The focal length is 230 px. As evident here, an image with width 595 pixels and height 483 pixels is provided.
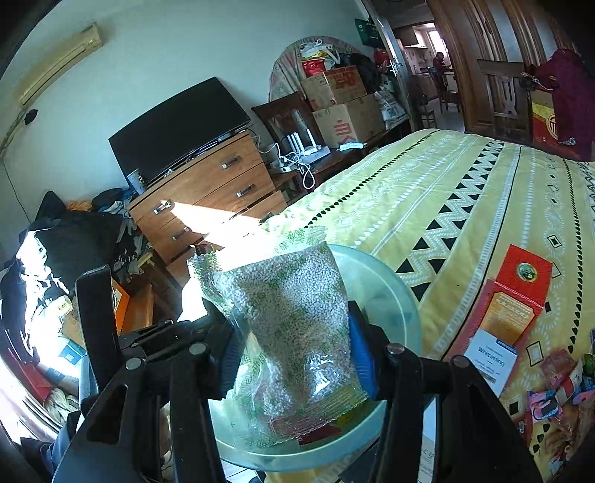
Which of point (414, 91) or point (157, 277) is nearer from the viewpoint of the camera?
point (157, 277)

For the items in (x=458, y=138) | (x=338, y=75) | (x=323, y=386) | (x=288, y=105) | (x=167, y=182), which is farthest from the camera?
(x=288, y=105)

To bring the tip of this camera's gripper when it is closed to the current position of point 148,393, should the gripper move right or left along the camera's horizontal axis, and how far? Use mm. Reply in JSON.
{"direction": "left", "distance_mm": 52}

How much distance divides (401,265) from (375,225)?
0.149 meters

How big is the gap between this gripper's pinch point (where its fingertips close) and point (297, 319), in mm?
26

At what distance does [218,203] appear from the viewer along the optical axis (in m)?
1.131

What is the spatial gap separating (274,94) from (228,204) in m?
0.949

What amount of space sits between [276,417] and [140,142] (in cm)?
146.1

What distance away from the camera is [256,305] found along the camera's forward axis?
10.1 cm

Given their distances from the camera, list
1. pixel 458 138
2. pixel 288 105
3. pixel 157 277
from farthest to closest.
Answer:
pixel 288 105, pixel 157 277, pixel 458 138

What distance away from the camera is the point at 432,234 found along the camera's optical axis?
43.6cm

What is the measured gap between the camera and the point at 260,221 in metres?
1.214

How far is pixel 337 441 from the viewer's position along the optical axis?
142 mm

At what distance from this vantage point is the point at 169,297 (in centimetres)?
108.2

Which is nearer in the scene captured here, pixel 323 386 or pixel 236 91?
pixel 323 386

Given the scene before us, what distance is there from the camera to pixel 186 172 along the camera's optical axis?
3.236 feet

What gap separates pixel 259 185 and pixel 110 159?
992 millimetres

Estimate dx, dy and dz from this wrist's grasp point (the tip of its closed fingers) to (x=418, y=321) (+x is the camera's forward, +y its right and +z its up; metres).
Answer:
(0.080, 0.128, -0.042)

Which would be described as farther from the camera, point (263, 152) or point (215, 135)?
point (263, 152)

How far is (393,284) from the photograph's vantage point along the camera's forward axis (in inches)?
10.39

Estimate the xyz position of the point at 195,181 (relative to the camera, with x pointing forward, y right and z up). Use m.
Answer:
(1.027, -0.501, 0.330)

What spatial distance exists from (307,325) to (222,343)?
0.134 feet

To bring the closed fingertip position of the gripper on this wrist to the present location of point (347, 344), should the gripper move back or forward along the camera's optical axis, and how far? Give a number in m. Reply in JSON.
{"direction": "back", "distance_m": 0.030}

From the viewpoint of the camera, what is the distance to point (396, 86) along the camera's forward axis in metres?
1.490

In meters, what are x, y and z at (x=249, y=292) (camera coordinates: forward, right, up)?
(0.102, -0.021, -0.020)

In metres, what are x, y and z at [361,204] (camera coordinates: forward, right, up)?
(0.629, 0.186, 0.125)

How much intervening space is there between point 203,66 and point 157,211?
3.492ft
